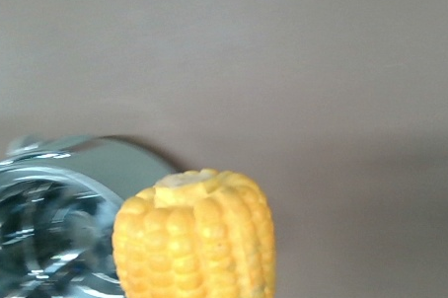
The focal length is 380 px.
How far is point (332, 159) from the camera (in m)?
0.408
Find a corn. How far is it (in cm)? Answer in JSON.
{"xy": [194, 236], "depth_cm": 10.6}
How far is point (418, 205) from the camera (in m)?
0.401
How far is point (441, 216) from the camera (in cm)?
39.9
